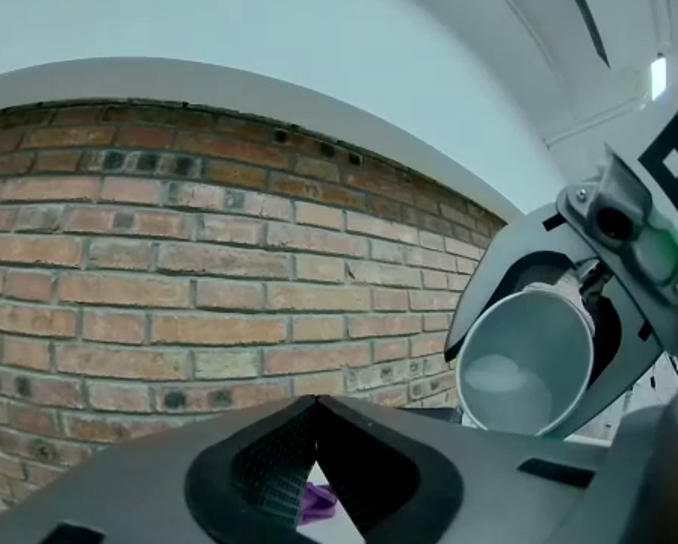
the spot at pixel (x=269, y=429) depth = 7.1 centimeters
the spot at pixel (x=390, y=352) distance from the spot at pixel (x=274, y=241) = 36.1 centimeters
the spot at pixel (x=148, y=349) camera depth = 27.6 centimeters
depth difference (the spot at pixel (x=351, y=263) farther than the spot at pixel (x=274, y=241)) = 8.2 centimeters
